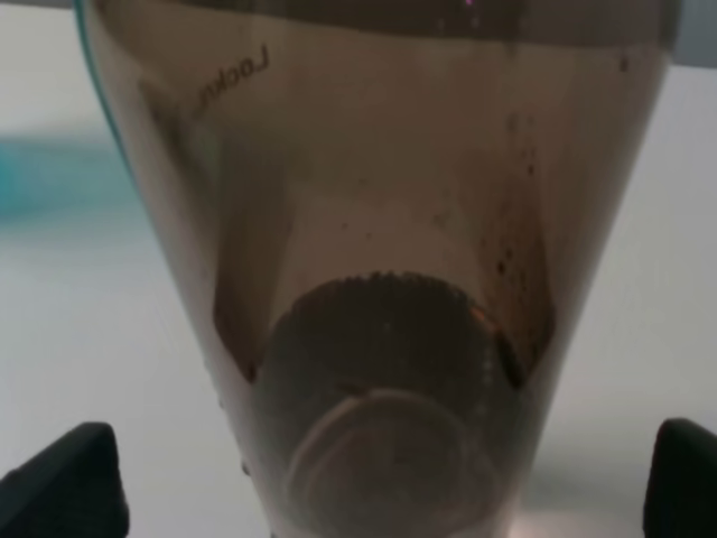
Which one is less deep in the scene, point (50, 420) or point (55, 487)?
A: point (55, 487)
B: point (50, 420)
Answer: A
is point (115, 506) nearer to camera compared to point (632, 444)
A: Yes
B: No
Answer: A
Range to point (541, 481)?
A: 314 millimeters
B: 216 millimeters
Answer: B
Say how far point (115, 506) is from point (227, 448).
A: 61 millimeters
B: 114 millimeters
Answer: B
Quick check: how far is point (50, 420) from point (541, 481)?
A: 44 millimeters
B: 314 millimeters
C: 164 millimeters
D: 85 millimeters
Answer: C
Distance of point (167, 457) from the lens?
A: 223 millimeters
B: 106 millimeters
Answer: A
Could you estimate how far point (227, 448) is from the camera?
A: 225 millimeters
B: 402 millimeters
C: 126 millimeters
D: 719 millimeters
Answer: A
